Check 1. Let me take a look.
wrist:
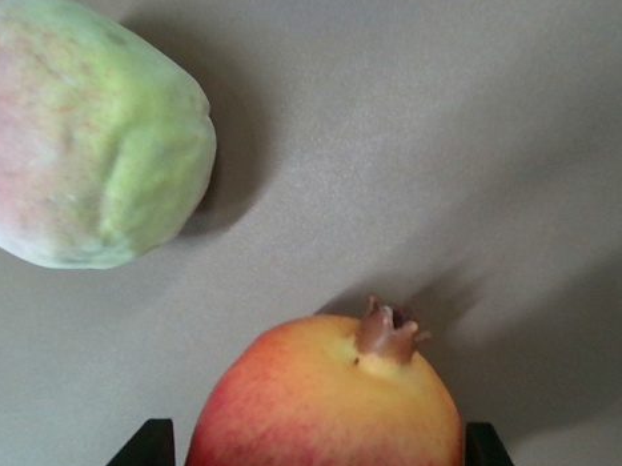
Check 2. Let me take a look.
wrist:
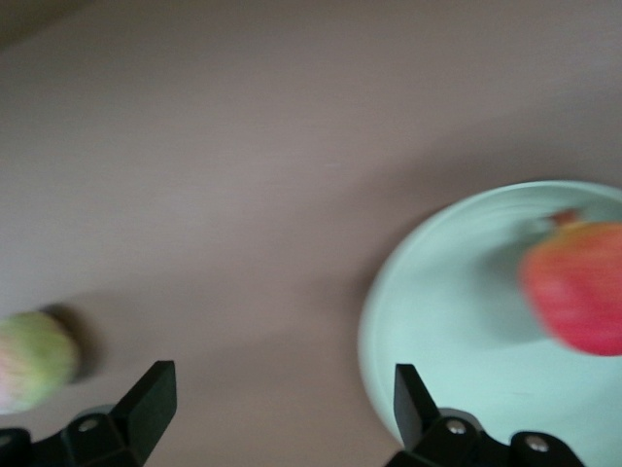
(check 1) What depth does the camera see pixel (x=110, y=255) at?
15.3 cm
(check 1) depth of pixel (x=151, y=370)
21.1 cm
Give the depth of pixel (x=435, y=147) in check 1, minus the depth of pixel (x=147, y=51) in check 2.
-13.3 cm
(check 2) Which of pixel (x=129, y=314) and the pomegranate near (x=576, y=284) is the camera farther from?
Pixel (x=129, y=314)
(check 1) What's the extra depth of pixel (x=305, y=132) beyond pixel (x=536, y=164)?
2.4 cm
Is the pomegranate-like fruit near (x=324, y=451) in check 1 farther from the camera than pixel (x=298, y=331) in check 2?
No
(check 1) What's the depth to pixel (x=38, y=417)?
23.7 cm
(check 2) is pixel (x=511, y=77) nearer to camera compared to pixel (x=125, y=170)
Yes
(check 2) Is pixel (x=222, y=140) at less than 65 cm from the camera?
Yes
